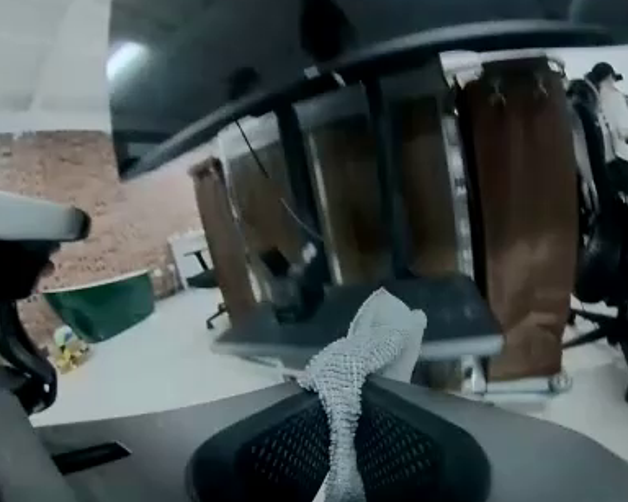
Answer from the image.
1. the spot at 321,170 or the spot at 298,201 nearer to camera
The spot at 298,201
2. Let me know the depth of the spot at 358,211.
64.8 centimeters
3. I'm wondering how far the spot at 424,167 is from the spot at 269,185.
51.9 centimeters
4. So how far away from us is the spot at 458,113 in this picture?
44.9 centimeters
5. what depth is the spot at 424,167 at
51.5 centimeters
6. Which one's further back, the spot at 269,185 or the spot at 216,370?
The spot at 216,370
